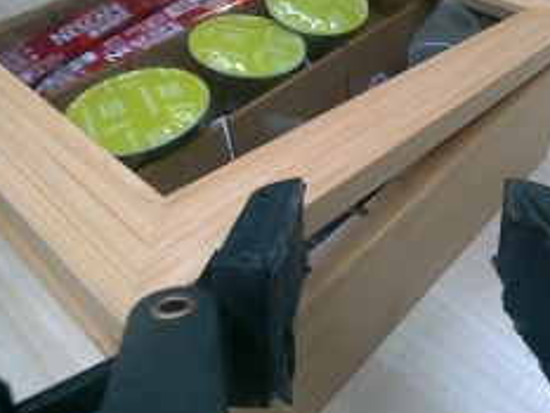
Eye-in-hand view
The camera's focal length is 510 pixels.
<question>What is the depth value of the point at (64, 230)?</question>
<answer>That's 10.2 cm.</answer>
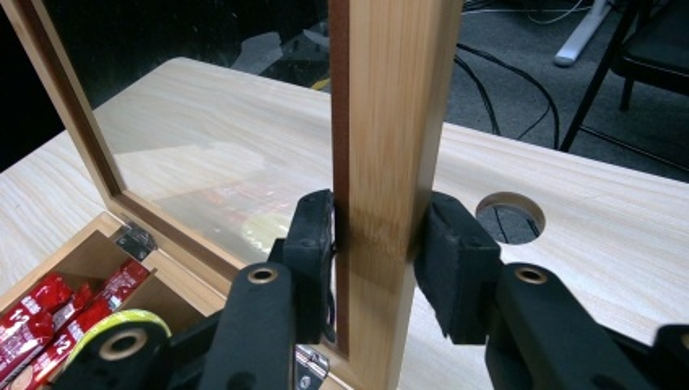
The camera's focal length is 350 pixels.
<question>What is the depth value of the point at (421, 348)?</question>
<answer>That's 22.6 cm.</answer>
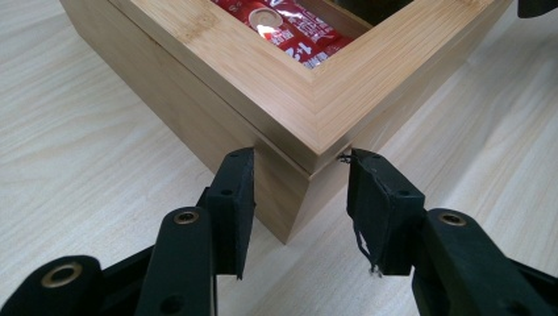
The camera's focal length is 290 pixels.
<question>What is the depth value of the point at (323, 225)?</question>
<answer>That's 15.7 cm.</answer>
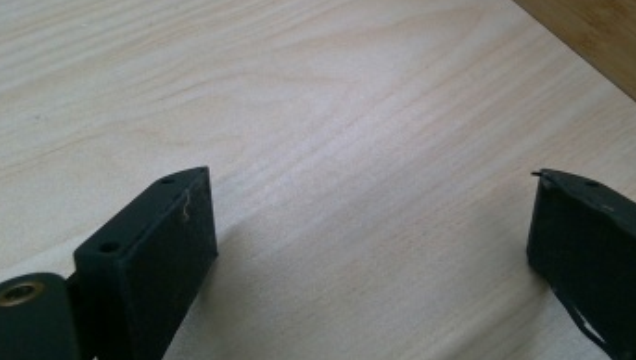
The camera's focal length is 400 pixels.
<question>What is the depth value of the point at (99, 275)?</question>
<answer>That's 6.2 cm.</answer>
